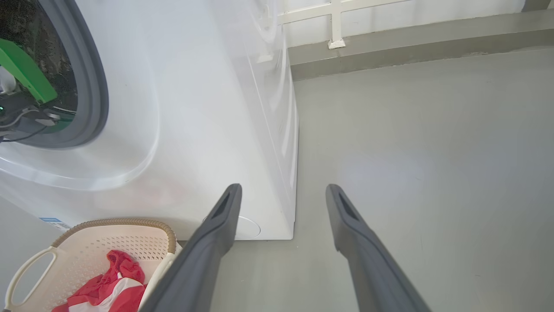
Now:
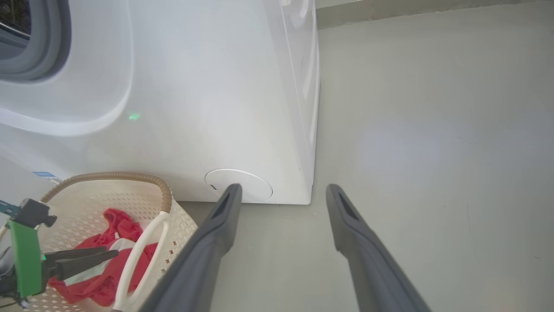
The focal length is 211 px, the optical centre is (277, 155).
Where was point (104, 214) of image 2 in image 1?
[107, 255]
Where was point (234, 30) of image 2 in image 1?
[230, 129]
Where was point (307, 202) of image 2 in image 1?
[290, 237]
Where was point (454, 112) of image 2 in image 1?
[408, 153]
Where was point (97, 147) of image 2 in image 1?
[111, 198]
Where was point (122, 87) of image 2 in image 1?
[143, 155]
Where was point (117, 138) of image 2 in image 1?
[131, 191]
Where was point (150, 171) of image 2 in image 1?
[155, 216]
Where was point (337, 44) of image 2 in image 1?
[313, 94]
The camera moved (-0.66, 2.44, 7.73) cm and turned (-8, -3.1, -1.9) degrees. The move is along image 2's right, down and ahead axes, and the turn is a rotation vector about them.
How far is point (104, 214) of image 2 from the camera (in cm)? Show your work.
Same point in image 1: (107, 255)
Lens distortion: too large to triangulate
Depth by eye ≈ 40.5 cm
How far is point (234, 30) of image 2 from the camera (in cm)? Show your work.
Same point in image 1: (230, 129)
Lens distortion: small
With the camera's turn undone = (230, 129) rotated by (8, 3.1, 1.9) degrees = (242, 97)
Disparity in y = 97 − 30 = 67 px
Pixels from centre = 97 − 155 = -58 px
Depth = (focal length × move down − pixels from centre × move ahead) / disparity = (211 × 2.44 − (-58) × 7.73) / 67 = (514.84 − (-448.34)) / 67 = 963.18 / 67 = 14.4 cm
